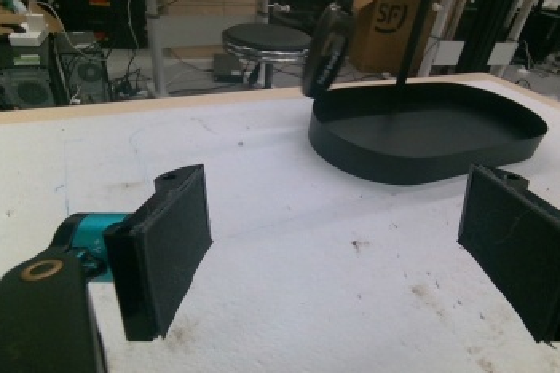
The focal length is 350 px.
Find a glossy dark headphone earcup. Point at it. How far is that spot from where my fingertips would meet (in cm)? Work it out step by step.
Where the fingertips would meet: at (334, 204), depth ~ 11.4 cm
Glossy dark headphone earcup: at (329, 45), depth ~ 34.1 cm
Forward = object depth - fingertip depth = 34.1 - 11.4 = 22.7 cm
Right of the fingertips ~ 1.5 cm
Down from the fingertips ~ -14.2 cm
Total distance = sqrt(forward**2 + right**2 + down**2) = sqrt(22.7**2 + 1.5**2 + (-14.2)**2) = 26.8 cm
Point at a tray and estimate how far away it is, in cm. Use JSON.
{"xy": [402, 136], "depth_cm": 39.6}
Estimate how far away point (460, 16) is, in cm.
228.0
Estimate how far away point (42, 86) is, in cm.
115.5
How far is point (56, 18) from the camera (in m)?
2.115
